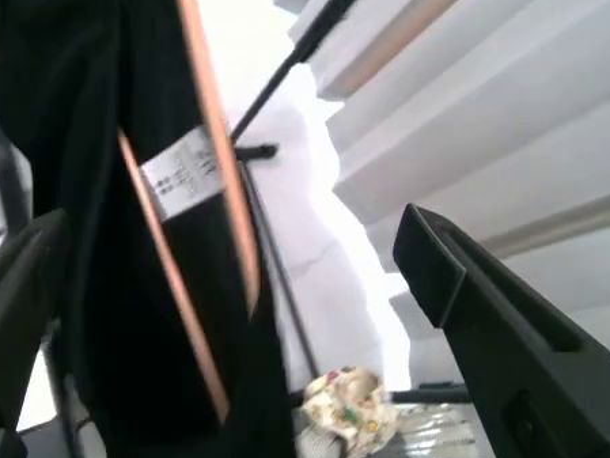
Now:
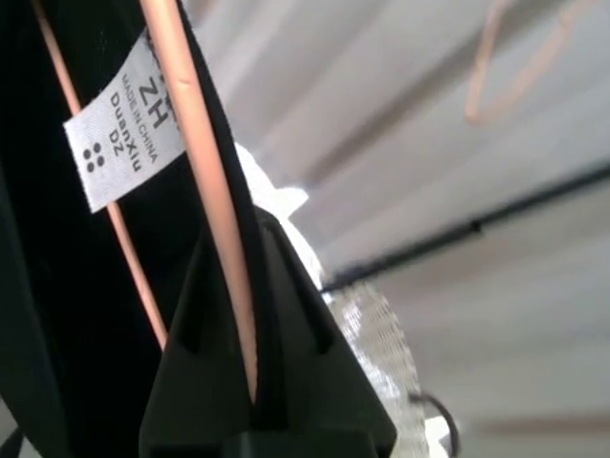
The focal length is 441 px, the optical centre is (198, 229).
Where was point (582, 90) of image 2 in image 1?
out of view
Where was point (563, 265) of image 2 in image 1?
out of view
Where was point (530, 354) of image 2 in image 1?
out of view
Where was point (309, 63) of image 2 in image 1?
[447, 161]
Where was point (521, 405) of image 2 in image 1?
out of view
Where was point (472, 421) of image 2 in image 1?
out of view
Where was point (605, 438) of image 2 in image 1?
out of view
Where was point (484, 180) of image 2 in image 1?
out of view
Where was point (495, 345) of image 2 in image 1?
out of view
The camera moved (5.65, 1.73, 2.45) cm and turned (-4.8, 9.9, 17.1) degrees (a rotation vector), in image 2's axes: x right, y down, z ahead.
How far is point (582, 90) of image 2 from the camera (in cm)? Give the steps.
Same point in image 1: out of view, so can't triangulate
Depth ~ 74.2 cm
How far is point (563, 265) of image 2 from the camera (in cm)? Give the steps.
Same point in image 1: out of view, so can't triangulate
Depth ~ 84.9 cm
